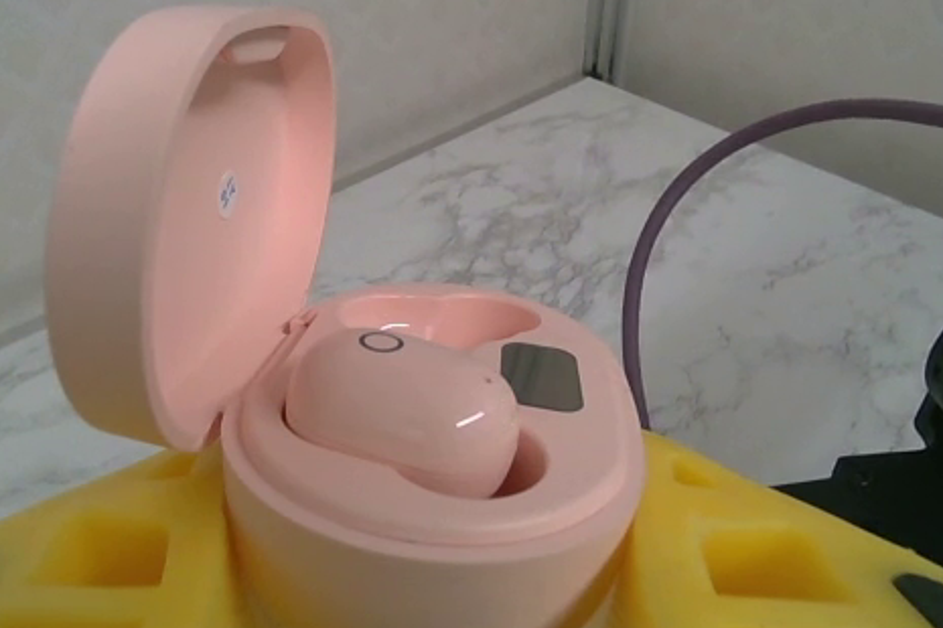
(1) What is the longest dimension of the pink earbud? I need it in centimeters. Return JSON.
Solution: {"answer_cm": 2.0}
(2) what is distance of the pink charging case to the camera
I need it in centimeters. Return JSON.
Solution: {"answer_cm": 7.5}
(3) Please estimate how far the pink earbud located at (414, 404) lies from the pink charging case located at (189, 211). I need it in centimeters. Return JSON.
Solution: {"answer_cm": 2.9}
